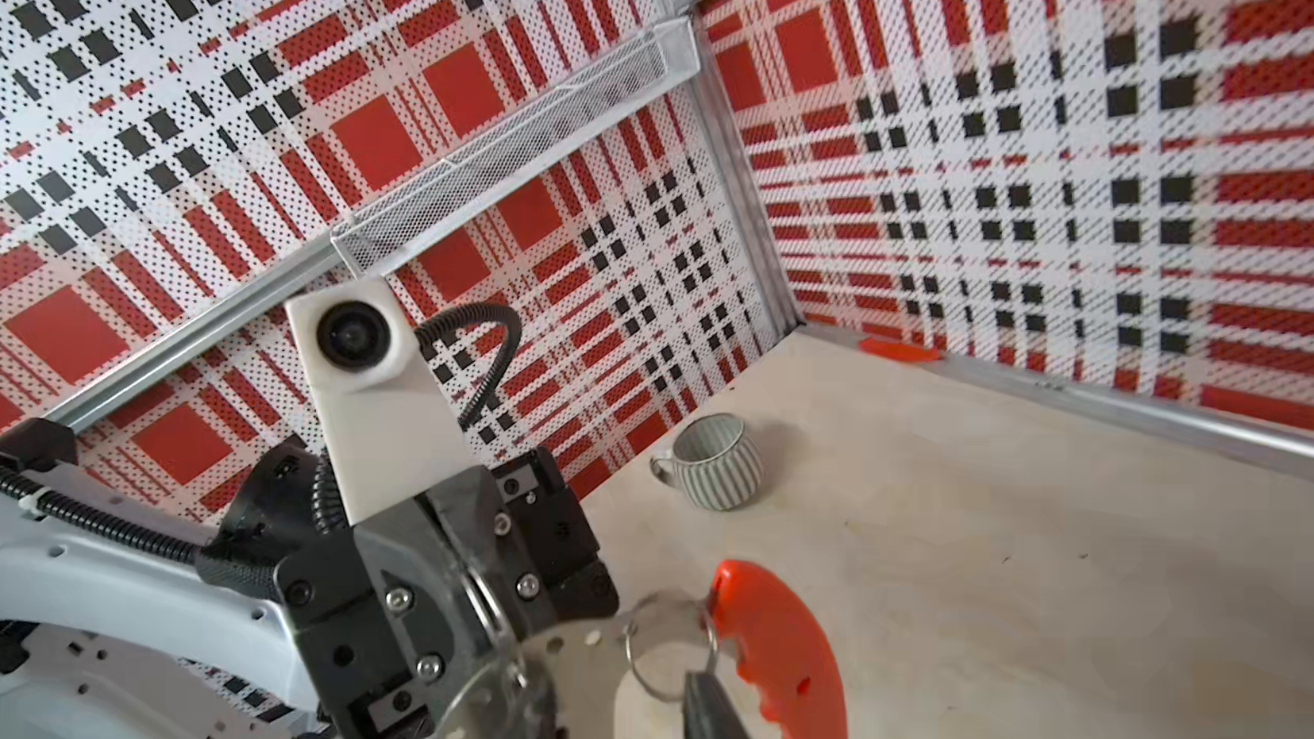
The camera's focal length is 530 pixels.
Is the grey striped mug narrow enough for gripper fingers that max out at 60 millimeters? True or false? -> False.
Relative position in the image: is the red segment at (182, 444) right or left of the grey striped mug? -> Left.
